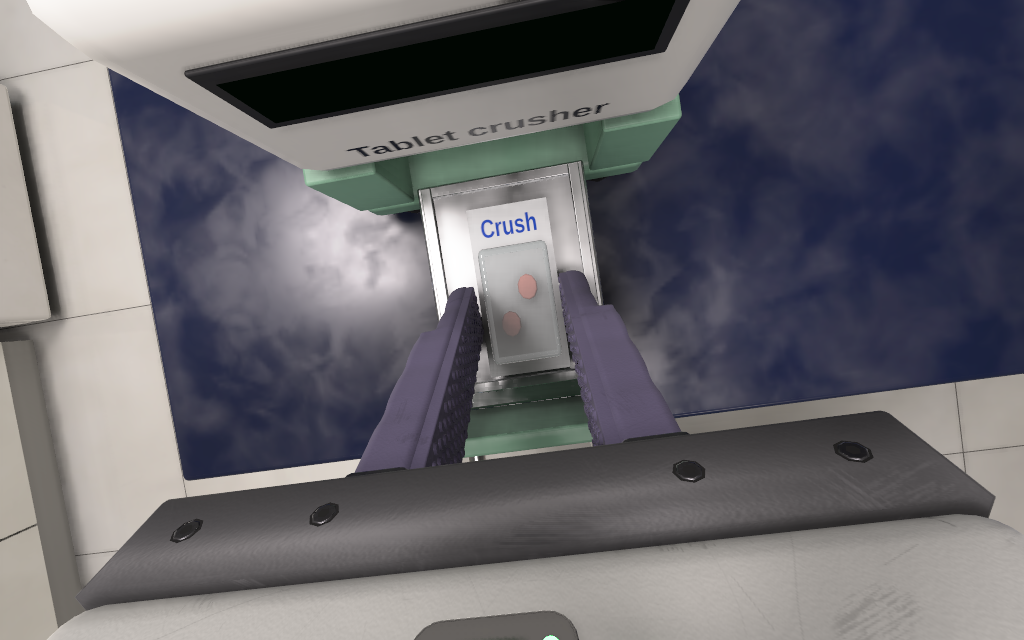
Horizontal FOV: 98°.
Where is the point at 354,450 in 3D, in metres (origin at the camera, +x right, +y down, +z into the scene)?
(-0.096, 0.079, 0.274)

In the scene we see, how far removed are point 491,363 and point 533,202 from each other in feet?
0.257

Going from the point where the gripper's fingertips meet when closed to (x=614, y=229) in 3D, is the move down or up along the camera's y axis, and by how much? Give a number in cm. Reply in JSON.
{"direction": "up", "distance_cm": 4.4}

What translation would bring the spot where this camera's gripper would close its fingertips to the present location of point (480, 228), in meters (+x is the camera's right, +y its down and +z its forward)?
(-0.019, -0.036, 0.005)

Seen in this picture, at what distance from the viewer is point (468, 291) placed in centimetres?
19.9

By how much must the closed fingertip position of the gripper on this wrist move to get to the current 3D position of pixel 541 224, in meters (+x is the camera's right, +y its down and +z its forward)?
(0.010, -0.037, 0.002)

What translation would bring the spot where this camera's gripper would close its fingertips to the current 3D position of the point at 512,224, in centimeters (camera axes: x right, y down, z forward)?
(-0.3, -3.7, 0.3)

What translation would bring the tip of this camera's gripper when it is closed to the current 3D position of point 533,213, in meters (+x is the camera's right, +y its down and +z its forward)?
(0.006, -0.042, 0.002)

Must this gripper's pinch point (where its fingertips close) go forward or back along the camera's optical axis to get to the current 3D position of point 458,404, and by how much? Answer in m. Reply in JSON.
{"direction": "back", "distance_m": 0.073}

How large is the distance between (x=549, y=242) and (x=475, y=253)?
0.035 meters

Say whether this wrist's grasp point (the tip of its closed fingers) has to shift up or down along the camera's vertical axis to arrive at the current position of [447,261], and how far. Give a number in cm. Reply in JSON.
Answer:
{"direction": "up", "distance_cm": 2.2}

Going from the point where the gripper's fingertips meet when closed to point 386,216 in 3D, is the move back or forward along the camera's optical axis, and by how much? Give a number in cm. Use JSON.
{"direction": "forward", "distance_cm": 5.7}

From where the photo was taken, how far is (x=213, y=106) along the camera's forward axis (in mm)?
111

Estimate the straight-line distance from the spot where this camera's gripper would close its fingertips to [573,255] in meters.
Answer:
0.038

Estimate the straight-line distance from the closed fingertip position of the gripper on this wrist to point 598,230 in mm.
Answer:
79

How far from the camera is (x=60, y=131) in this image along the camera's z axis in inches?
46.50

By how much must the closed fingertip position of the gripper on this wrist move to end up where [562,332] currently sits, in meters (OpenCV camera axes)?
(0.020, 0.013, 0.003)

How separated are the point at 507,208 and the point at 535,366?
76 millimetres

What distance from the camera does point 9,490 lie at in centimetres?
107.7

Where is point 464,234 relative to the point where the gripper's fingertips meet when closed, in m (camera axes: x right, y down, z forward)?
(-0.027, -0.035, 0.017)
